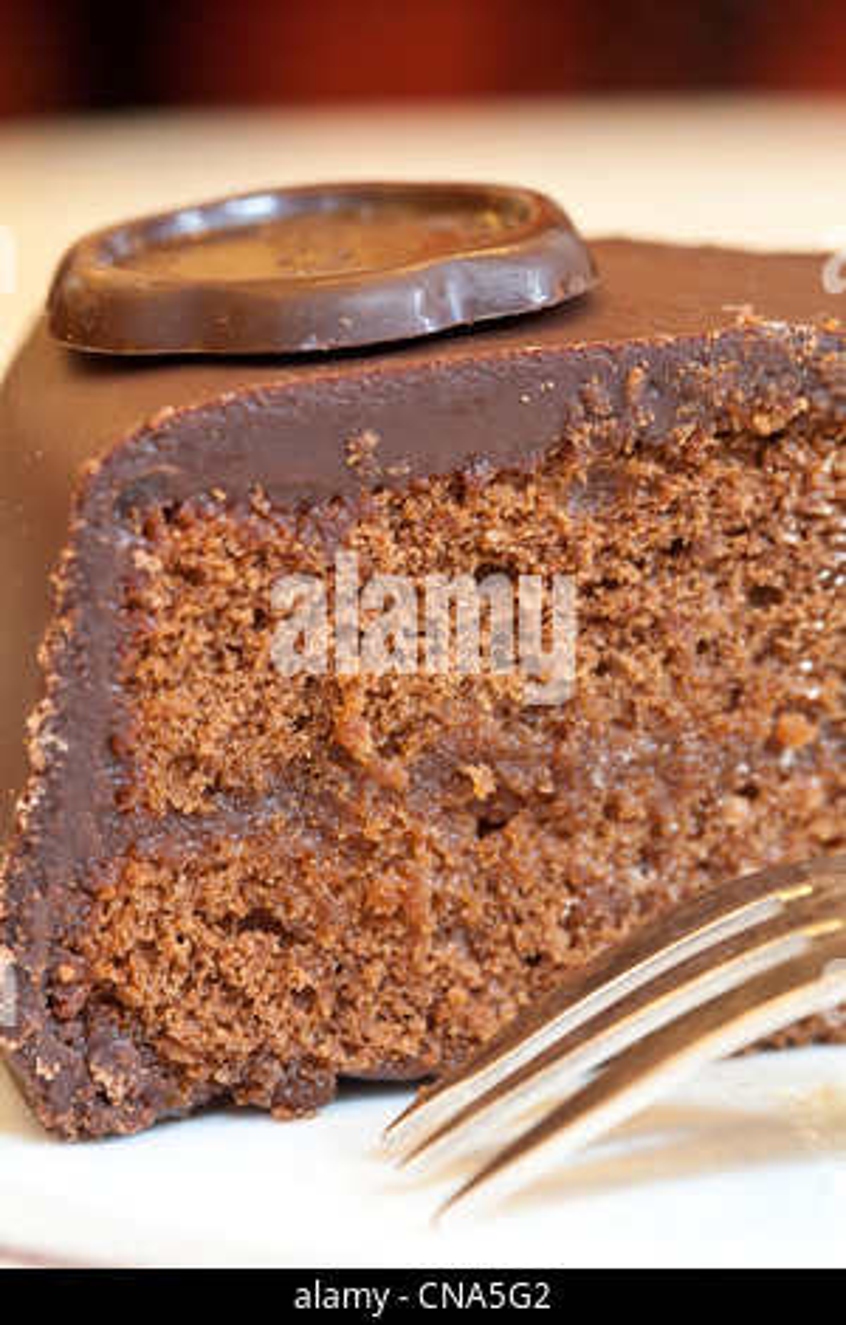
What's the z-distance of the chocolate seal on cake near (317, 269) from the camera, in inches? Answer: 7 inches
